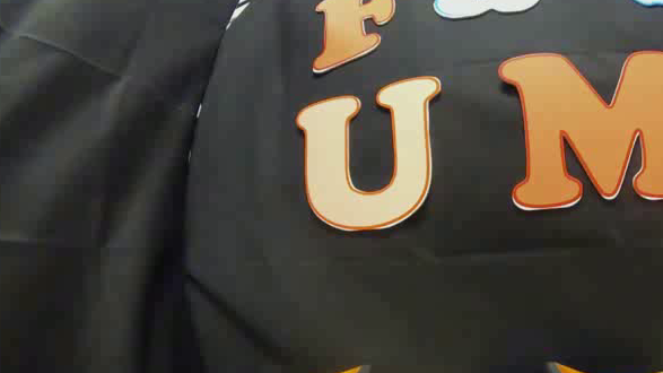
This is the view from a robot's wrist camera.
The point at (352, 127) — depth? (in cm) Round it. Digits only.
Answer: 63
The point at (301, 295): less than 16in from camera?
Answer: No
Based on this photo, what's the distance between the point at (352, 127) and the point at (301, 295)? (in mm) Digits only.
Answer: 345
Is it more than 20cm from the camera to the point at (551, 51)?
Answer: Yes
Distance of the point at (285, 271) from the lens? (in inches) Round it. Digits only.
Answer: 25
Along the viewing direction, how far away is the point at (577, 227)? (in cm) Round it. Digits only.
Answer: 42
